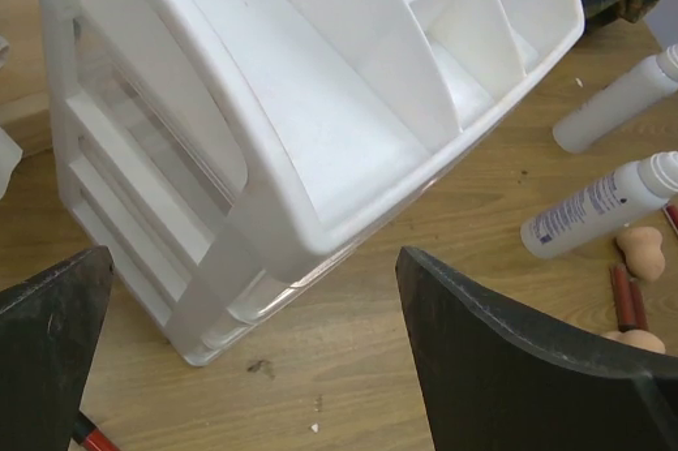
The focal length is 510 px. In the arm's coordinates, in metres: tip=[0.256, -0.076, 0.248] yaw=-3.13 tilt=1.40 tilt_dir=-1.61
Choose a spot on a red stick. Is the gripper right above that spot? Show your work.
Red stick: pixel (86, 434)
Where the gripper would land: (161, 385)
Gap right in the picture ≈ -0.042 m
Gap up in the picture ≈ -0.033 m
Picture right, in the arm's axes = (cos(yaw), sin(yaw)) = (cos(-3.13), sin(-3.13)) = (-1.000, -0.012)
Picture up, in the arm's axes = (-sin(yaw), cos(yaw)) = (0.012, -1.000)
Move = gap right · picture right + gap up · picture up = -0.042 · (-1.000, -0.012) + (-0.033) · (0.012, -1.000) = (0.042, 0.034) m
Target = tip + move = (0.256, -0.076) + (0.042, 0.034) = (0.298, -0.042) m
Length of the move = √(0.042² + 0.034²) = 0.054 m
Lined up (within 0.02 m)? 0.054 ≥ 0.02, so no
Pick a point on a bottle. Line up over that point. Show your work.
Bottle: pixel (638, 188)
Where the gripper would land: (161, 385)
Gap right in the picture ≈ 0.342 m
Gap up in the picture ≈ 0.144 m
Picture right, in the arm's axes = (cos(yaw), sin(yaw)) = (cos(-3.13), sin(-3.13)) = (-1.000, -0.012)
Picture up, in the arm's axes = (-sin(yaw), cos(yaw)) = (0.012, -1.000)
Move = gap right · picture right + gap up · picture up = 0.342 · (-1.000, -0.012) + 0.144 · (0.012, -1.000) = (-0.340, -0.148) m
Target = tip + move = (0.256, -0.076) + (-0.340, -0.148) = (-0.084, -0.224) m
Length of the move = √((-0.340)² + (-0.148)²) = 0.371 m
Lined up to begin with (within 0.02 m)? 0.371 ≥ 0.02, so no
